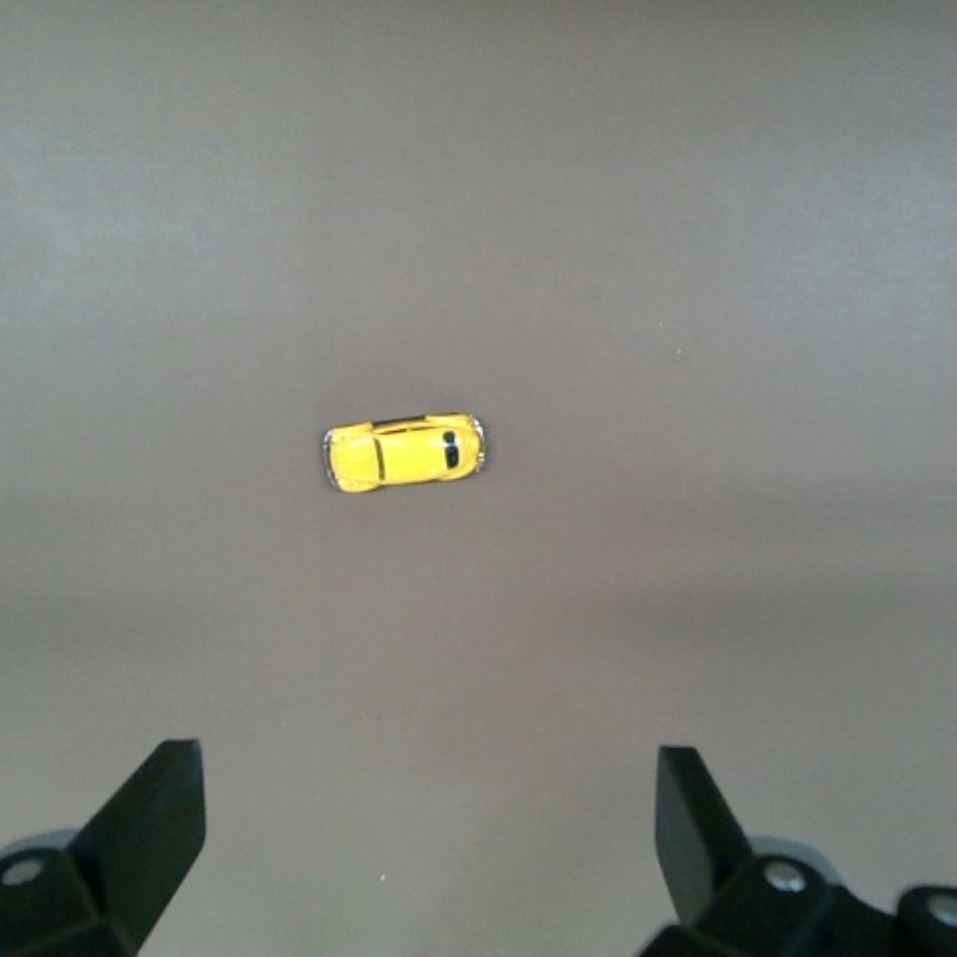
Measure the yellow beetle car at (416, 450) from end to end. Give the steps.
True span ≈ 11.2 cm
Opposite edges: (325, 461), (485, 443)
Apparent span = √((485 - 325)² + (461 - 443)²) = 161 px
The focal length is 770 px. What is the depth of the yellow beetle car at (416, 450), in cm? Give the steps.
Distance from the camera = focal length × true span / apparent span = 770 × 11.2 / 161 = 53.6 cm
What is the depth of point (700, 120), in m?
0.52
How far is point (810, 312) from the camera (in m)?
0.55
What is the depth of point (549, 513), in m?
0.57
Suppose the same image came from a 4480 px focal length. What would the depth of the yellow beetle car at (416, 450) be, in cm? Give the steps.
Distance from the camera = focal length × true span / apparent span = 4480 × 11.2 / 161 = 311.7 cm
